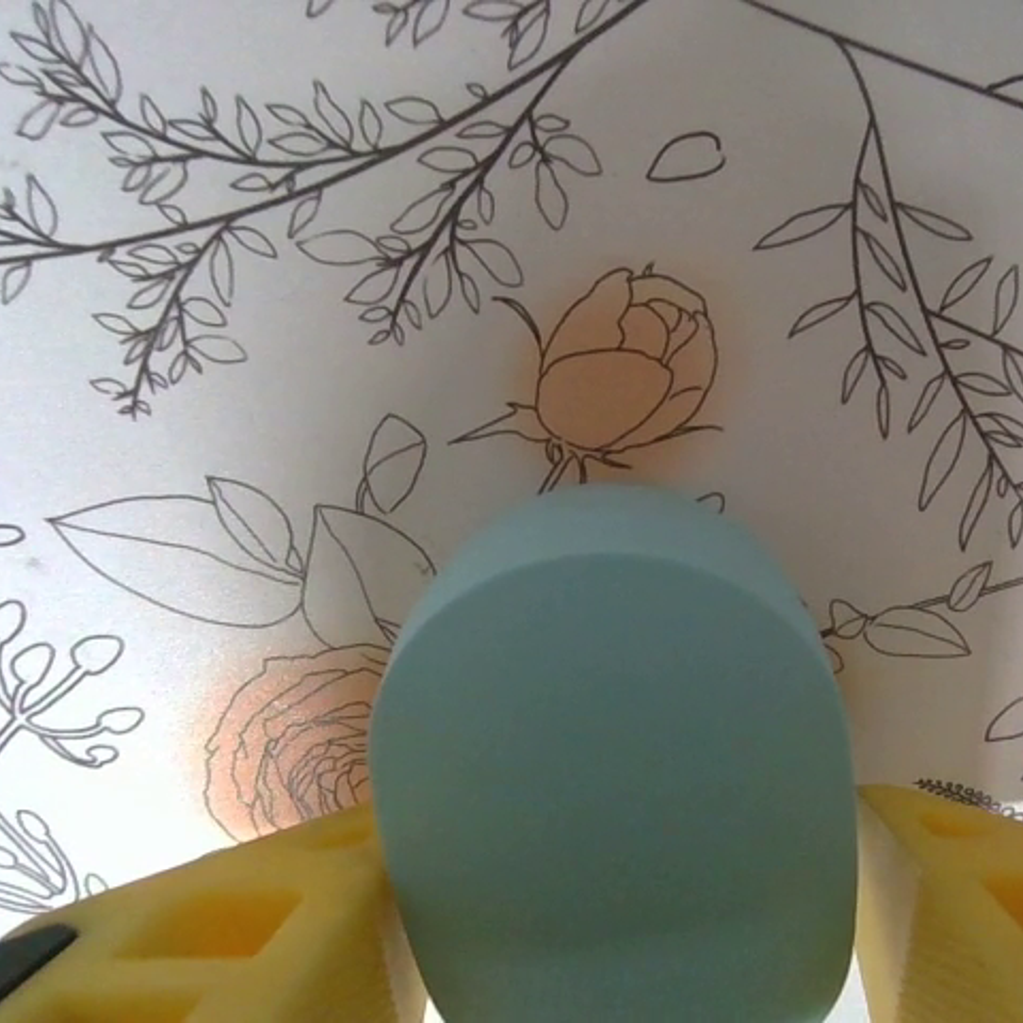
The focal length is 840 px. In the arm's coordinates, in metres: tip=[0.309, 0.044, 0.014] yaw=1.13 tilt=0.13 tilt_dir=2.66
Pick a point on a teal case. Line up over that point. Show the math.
Teal case: pixel (612, 744)
Going straight down, the gripper lands at: (645, 828)
Offset right in the picture ≈ -0.003 m
Offset up in the picture ≈ 0.023 m
Picture right, in the arm's axes = (cos(yaw), sin(yaw)) = (cos(1.13), sin(1.13)) = (0.427, 0.904)
Picture up, in the arm's axes = (-sin(yaw), cos(yaw)) = (-0.904, 0.427)
Move = offset right × picture right + offset up × picture up = -0.003 × (0.427, 0.904) + 0.023 × (-0.904, 0.427) = (-0.022, 0.007) m
Goal = tip + move = (0.309, 0.044) + (-0.022, 0.007) = (0.287, 0.051) m
Length of the move = √((-0.022)² + 0.007²) = 0.023 m
Lined up to begin with (within 0.02 m)? 0.023 ≥ 0.02, so no
